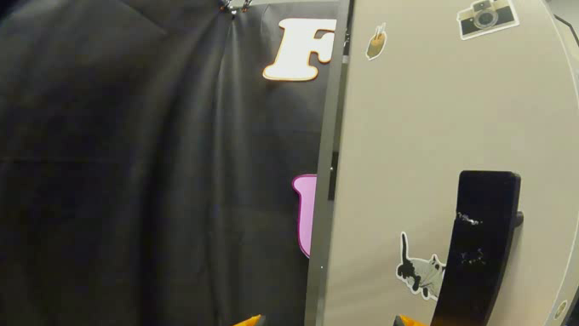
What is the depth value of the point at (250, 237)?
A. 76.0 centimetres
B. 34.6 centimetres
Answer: A
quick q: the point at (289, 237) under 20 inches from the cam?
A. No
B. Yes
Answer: A
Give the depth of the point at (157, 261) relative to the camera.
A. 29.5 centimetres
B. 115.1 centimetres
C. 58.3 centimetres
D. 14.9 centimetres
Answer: C
